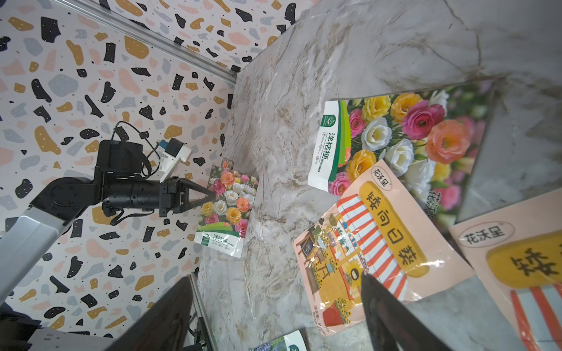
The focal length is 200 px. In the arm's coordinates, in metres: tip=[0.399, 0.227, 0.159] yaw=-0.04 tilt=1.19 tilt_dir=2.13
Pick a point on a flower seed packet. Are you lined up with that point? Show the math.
Flower seed packet: pixel (420, 130)
Going straight down, the gripper lands at: (410, 278)
Error right in the image ~ 0.038 m
Error up in the image ~ 0.117 m
Image right, in the arm's axes = (cos(yaw), sin(yaw)) = (cos(-0.04), sin(-0.04)) = (0.999, -0.040)
Image up, in the arm's axes = (-sin(yaw), cos(yaw)) = (0.040, 0.999)
Move = error right * image right + error up * image up = 0.038 * (0.999, -0.040) + 0.117 * (0.040, 0.999) = (0.043, 0.115) m
Target = tip + move = (0.399, 0.227) + (0.043, 0.115) = (0.442, 0.342) m
Distance to move = sqrt(0.043**2 + 0.115**2) = 0.123 m
Lined up (within 0.02 m)? 0.123 >= 0.02, so no
